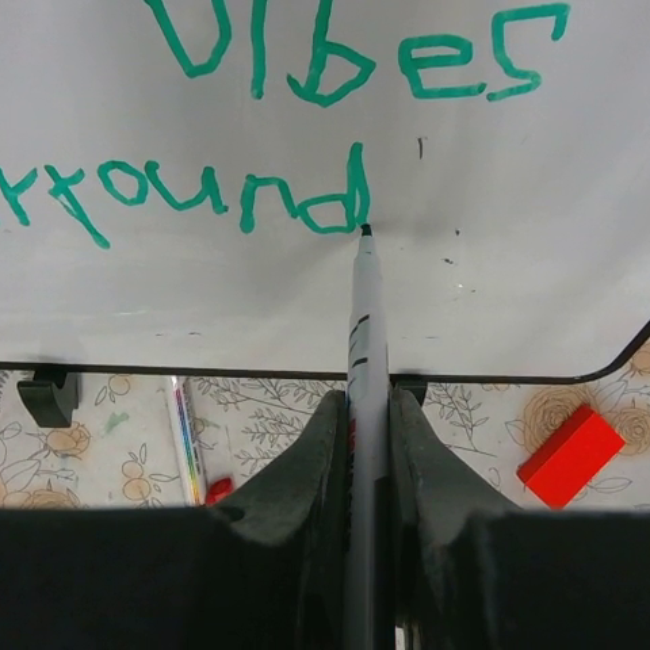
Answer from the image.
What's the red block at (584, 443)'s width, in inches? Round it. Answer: Around 1 in, I'd say.
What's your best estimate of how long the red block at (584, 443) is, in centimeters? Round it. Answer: Roughly 5 cm at its longest.
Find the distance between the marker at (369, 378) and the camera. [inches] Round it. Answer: Looks like 5 in.
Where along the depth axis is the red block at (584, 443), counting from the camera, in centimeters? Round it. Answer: I'd estimate 29 cm.
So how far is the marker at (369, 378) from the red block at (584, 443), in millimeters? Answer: About 191 mm apart.
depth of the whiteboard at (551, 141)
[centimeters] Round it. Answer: I'd estimate 15 cm.
